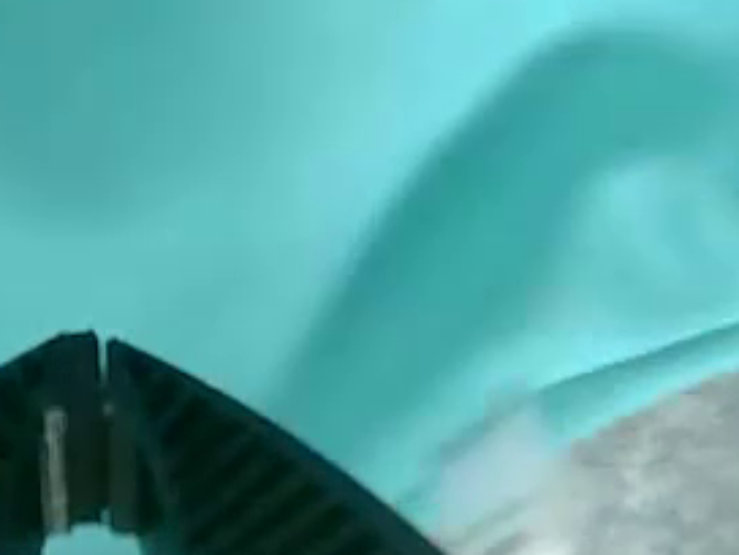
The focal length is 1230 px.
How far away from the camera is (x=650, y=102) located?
0.457 ft

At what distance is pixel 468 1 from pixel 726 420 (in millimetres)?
82

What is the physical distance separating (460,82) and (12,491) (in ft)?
0.209

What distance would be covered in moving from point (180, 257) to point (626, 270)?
5.2 centimetres

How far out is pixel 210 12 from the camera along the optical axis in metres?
0.125

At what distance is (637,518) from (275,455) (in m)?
0.103

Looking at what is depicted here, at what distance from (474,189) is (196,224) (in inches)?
1.26

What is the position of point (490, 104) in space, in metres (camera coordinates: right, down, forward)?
(0.013, -0.019, 0.138)

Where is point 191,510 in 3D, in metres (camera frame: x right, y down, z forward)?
(-0.015, 0.019, 0.105)

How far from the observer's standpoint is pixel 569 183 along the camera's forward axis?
0.145 meters

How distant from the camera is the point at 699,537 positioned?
0.206m

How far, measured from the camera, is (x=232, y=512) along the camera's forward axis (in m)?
0.104

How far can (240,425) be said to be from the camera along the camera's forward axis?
115mm

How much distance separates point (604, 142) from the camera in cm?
14.2

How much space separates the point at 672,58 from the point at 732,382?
0.188ft

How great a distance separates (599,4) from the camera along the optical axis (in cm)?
13.1

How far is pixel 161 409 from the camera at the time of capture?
116 millimetres

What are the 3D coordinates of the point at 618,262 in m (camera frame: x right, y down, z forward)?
(0.028, -0.002, 0.152)
